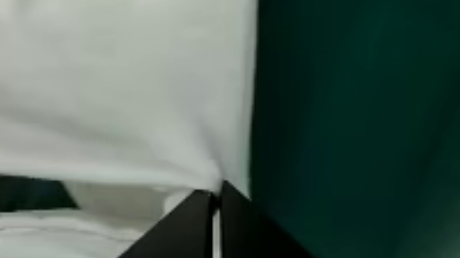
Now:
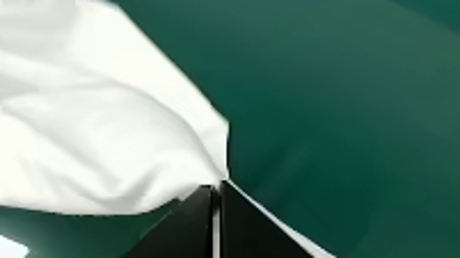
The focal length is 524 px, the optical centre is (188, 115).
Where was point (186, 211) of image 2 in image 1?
on the gripper
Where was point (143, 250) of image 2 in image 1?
on the gripper
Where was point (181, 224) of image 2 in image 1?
on the gripper
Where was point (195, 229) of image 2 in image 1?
on the gripper
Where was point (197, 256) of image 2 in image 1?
on the gripper
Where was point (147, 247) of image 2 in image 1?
on the gripper
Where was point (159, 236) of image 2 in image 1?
on the gripper
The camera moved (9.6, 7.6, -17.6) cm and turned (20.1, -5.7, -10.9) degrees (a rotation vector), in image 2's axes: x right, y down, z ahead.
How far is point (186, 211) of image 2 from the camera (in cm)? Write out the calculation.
Same point in image 1: it moves with the camera, so can't triangulate
Estimated depth: about 14.0 cm
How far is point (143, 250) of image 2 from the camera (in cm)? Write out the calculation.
Same point in image 1: it moves with the camera, so can't triangulate
Estimated depth: about 11.7 cm
